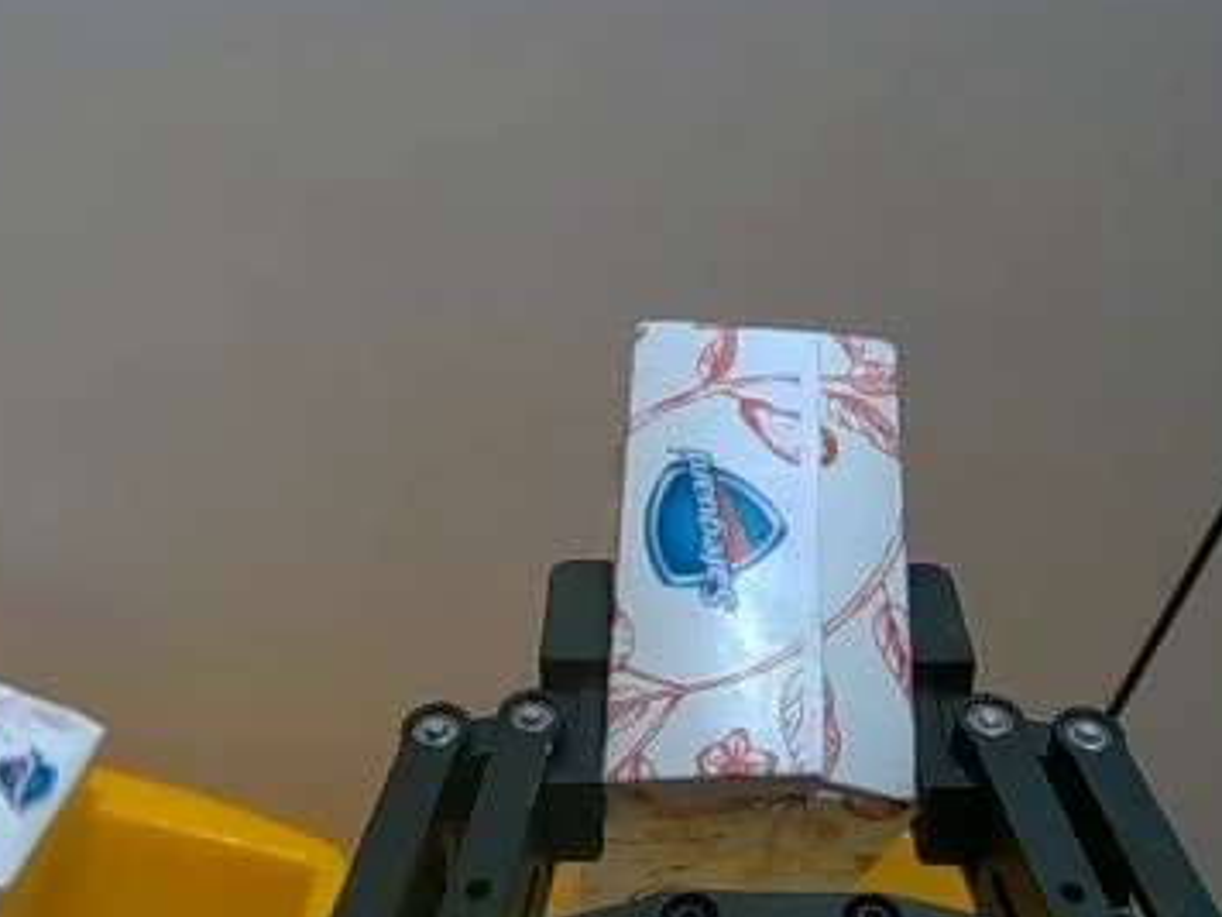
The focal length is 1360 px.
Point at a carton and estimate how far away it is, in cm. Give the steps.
Position in the image: (750, 482)
Edge pixels: (620, 610), (907, 632)
Size in the image = √((907 − 620)² + (632 − 610)²) = 288 px
Real size ≈ 3.3 cm
Distance from the camera = focal length × real size / size in the image = 1360 × 3.3 / 288 = 15.6 cm
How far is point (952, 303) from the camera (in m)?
0.351
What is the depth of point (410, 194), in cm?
34.2
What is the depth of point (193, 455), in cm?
37.3
